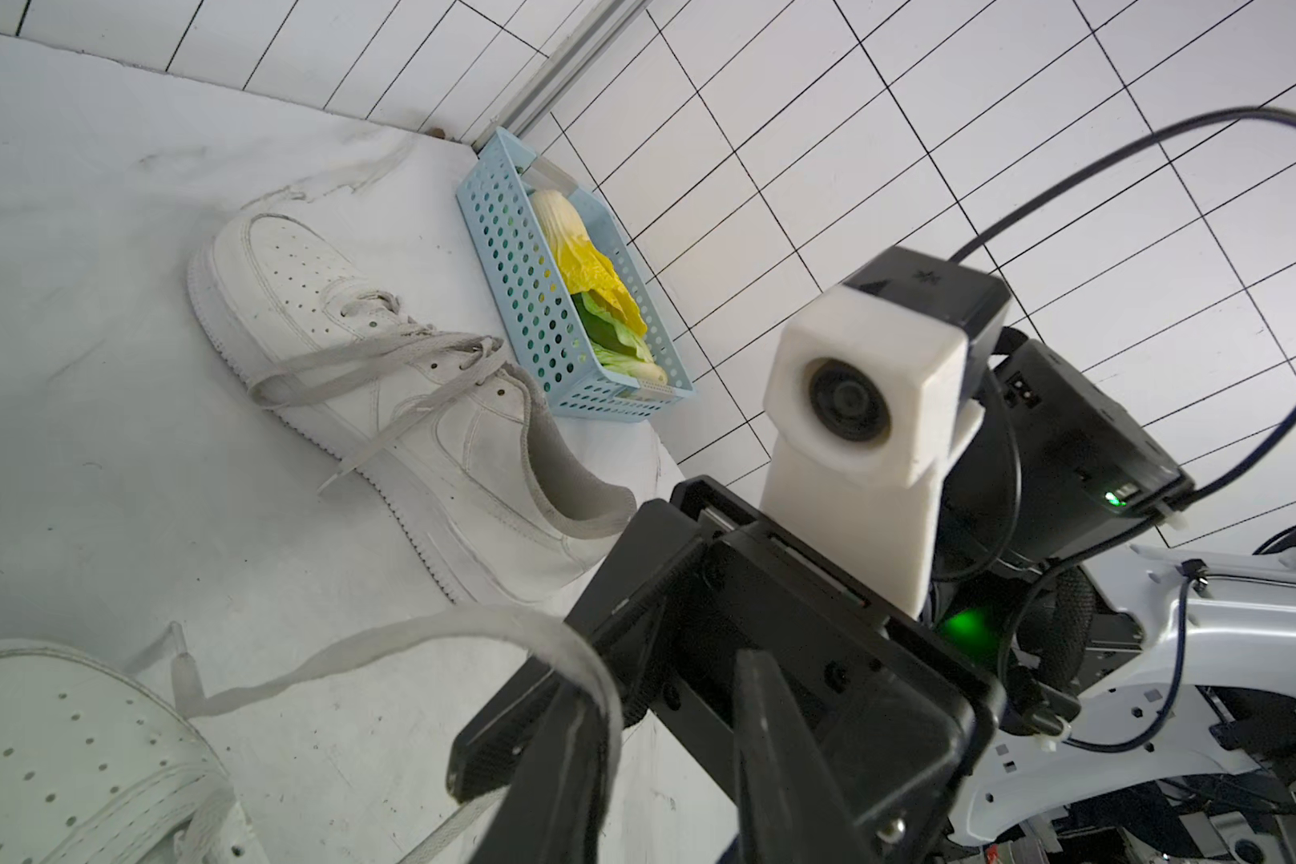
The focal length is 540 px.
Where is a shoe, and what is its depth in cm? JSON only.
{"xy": [416, 401], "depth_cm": 28.5}
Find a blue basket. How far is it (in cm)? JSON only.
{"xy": [592, 391], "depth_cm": 48.9}
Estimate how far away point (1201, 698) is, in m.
0.327
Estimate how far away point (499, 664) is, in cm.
34.0
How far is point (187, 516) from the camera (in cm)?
24.4
